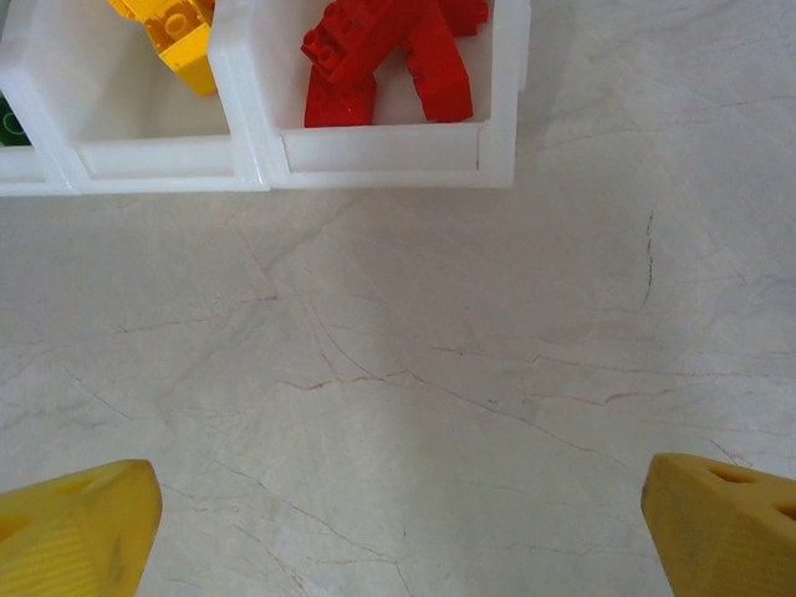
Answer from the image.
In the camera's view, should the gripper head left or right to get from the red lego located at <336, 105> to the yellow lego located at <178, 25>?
left
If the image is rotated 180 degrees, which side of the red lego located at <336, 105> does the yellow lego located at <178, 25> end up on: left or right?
right
